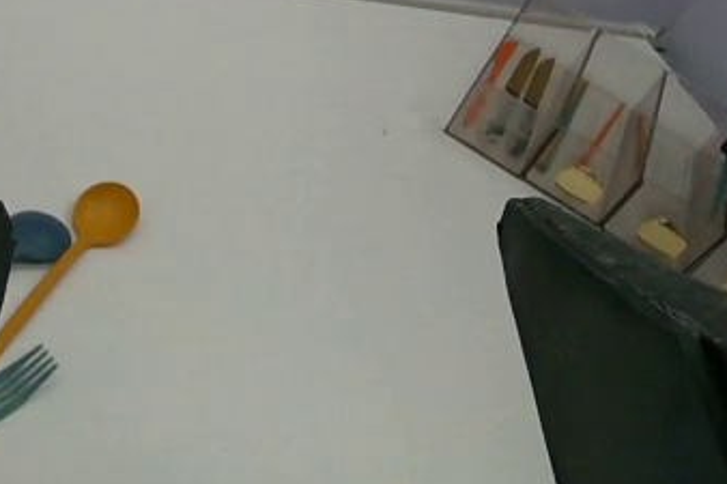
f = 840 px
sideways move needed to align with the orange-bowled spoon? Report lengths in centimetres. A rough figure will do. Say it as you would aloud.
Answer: left: eleven centimetres
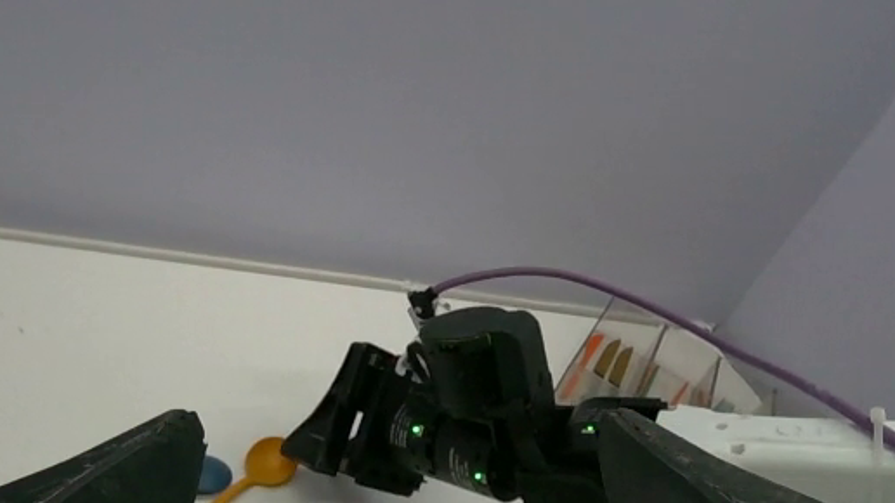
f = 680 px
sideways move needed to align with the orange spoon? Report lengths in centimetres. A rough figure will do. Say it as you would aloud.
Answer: left: twelve centimetres
